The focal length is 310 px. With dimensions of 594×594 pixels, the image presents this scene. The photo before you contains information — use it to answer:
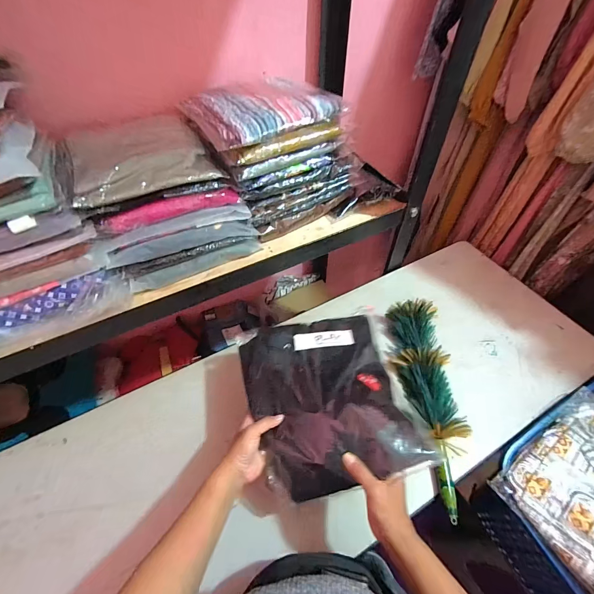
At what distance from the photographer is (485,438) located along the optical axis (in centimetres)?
63.0

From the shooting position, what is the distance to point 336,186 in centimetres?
70.0

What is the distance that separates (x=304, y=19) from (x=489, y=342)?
0.844 metres

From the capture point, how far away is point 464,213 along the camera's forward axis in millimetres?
1011

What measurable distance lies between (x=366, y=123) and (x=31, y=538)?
1.246 metres

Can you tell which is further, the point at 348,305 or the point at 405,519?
the point at 348,305

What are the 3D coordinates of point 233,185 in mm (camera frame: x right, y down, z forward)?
(-119, -209, 586)

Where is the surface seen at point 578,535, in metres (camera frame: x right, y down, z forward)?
(0.424, 0.360, 0.471)

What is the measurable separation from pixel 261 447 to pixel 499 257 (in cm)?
92.3

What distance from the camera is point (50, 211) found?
1.560ft

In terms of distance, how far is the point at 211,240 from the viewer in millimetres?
624

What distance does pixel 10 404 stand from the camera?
2.917 ft

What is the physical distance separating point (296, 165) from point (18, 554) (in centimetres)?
81.5

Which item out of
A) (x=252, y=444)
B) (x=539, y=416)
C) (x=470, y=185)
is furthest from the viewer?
(x=470, y=185)

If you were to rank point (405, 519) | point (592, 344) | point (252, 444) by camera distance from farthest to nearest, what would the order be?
point (592, 344) > point (252, 444) > point (405, 519)

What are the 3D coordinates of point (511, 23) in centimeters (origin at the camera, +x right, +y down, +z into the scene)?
(43.7, -55.8, 63.8)

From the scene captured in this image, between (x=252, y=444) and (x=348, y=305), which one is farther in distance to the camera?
(x=348, y=305)

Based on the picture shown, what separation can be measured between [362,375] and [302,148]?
0.436 meters

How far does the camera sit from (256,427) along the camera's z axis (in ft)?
1.524

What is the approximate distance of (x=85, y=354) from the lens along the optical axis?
0.989 meters

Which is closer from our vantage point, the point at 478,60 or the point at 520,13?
the point at 520,13

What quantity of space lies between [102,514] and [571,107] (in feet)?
3.823

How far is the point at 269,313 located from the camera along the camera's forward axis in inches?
50.54
